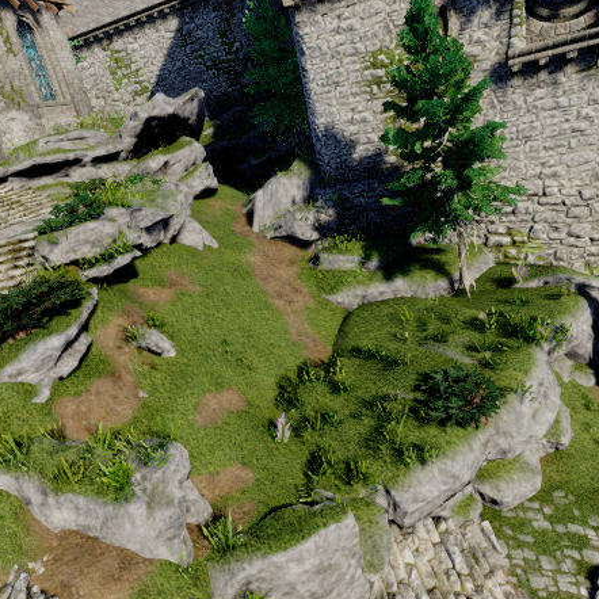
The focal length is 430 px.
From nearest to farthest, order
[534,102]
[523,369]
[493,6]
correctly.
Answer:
[523,369] < [493,6] < [534,102]

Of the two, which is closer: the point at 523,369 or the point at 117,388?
the point at 117,388

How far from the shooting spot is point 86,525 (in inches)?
313

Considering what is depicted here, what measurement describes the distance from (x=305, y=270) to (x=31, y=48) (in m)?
17.9

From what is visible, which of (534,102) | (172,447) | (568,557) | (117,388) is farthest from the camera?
(534,102)

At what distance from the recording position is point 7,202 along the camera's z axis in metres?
16.9

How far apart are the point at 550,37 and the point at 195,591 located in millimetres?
20765

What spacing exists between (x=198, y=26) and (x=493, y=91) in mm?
22789

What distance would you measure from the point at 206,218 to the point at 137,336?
11.1 m

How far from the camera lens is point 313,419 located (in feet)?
40.6

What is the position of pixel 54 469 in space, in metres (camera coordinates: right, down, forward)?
(-4.49, 3.09, 7.65)

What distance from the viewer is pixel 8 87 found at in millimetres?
18261

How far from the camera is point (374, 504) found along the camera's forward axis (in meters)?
10.7

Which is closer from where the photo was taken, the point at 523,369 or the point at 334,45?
the point at 523,369

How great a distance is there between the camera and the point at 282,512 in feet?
31.4

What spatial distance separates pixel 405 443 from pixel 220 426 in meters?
4.79

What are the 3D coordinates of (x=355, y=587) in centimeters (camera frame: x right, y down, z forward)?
(107, 582, 933)

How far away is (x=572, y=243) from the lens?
1893 centimetres

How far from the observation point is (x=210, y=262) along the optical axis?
1730 cm

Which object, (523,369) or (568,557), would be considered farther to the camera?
(523,369)

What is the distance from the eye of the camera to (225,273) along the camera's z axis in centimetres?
1728

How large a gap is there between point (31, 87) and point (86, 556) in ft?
69.9

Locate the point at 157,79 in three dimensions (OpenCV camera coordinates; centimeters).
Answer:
(-1124, -1738, 3225)
